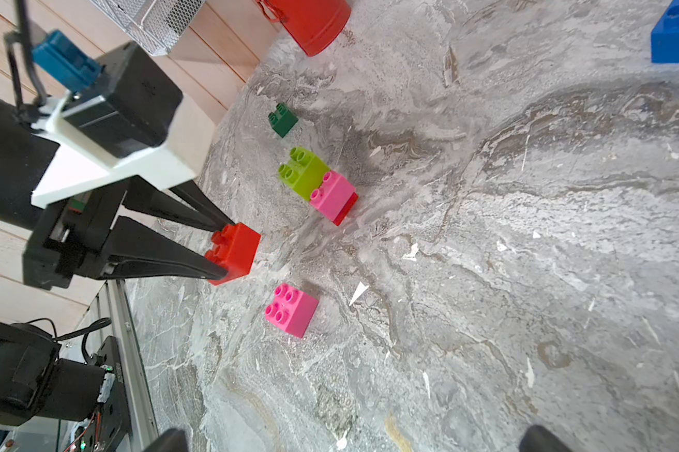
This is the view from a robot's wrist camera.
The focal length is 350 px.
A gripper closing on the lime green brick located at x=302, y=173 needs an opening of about 33 millimetres.
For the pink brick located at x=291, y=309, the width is 34 millimetres.
